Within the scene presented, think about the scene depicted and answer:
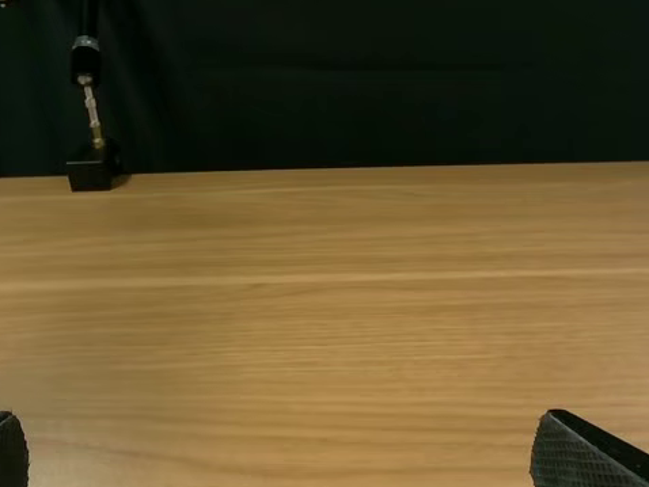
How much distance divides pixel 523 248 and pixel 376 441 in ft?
0.825

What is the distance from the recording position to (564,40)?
0.665m

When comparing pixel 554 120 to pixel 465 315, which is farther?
pixel 554 120

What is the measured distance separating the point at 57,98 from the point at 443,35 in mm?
496

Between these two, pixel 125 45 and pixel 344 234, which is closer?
pixel 344 234

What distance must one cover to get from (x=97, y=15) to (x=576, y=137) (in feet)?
2.026

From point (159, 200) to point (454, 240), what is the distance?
299 mm

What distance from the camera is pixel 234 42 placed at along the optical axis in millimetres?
654

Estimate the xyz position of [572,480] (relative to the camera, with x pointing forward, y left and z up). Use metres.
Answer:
(0.085, -0.038, -0.037)

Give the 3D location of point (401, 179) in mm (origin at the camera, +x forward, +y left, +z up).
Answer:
(595, -83, 71)

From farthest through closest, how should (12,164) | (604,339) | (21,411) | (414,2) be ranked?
(12,164) > (414,2) > (604,339) > (21,411)

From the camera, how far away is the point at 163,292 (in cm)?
40.2

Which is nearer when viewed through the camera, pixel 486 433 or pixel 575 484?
pixel 575 484

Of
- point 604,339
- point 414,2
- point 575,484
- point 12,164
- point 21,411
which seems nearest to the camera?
point 575,484

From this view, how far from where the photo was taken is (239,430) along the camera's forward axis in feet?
0.944

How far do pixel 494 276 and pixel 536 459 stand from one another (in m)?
0.346

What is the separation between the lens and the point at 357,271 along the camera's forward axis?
43.0 centimetres

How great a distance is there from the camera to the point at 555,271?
434 millimetres

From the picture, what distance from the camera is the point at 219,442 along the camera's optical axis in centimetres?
28.0

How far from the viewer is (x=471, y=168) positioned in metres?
0.624

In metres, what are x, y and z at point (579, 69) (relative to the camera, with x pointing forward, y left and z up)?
(0.682, -0.313, 0.215)

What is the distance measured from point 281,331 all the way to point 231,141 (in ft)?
1.353

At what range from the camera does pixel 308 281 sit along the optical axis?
16.47 inches
